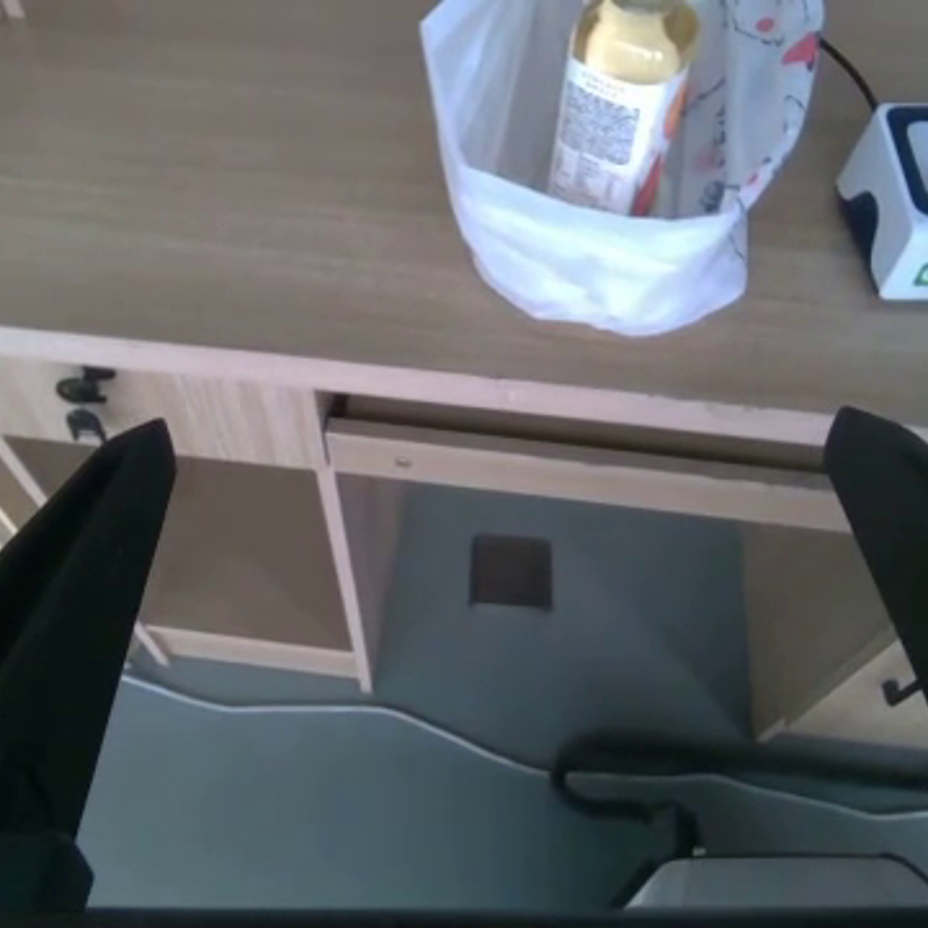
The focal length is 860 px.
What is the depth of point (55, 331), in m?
0.493
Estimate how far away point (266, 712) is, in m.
1.082
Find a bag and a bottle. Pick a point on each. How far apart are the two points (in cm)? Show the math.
Bag: at (627, 274), depth ≈ 44.2 cm
Bottle: at (632, 52), depth ≈ 42.7 cm
Gap in the image plane ≈ 10.8 cm
Depth gap = 44.2 - 42.7 = 1.5 cm
Total distance = √(gap in the image plane² + depth gap²) = √(10.8² + 1.5²) = 10.9 cm
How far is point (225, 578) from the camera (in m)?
1.036
